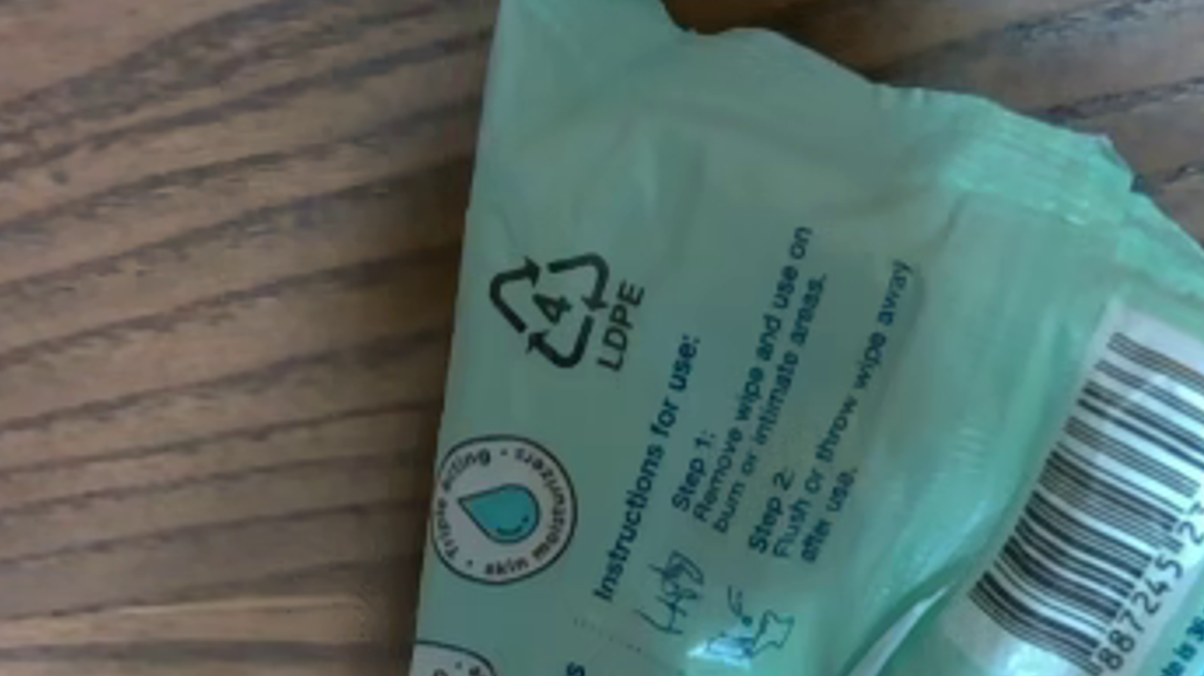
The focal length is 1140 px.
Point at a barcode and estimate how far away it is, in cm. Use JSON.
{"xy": [1163, 418], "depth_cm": 8.8}
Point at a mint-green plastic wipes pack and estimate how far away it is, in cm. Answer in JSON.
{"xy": [890, 446], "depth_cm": 9.2}
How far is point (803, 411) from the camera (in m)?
0.091
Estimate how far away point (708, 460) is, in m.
0.093
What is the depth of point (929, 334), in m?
0.089
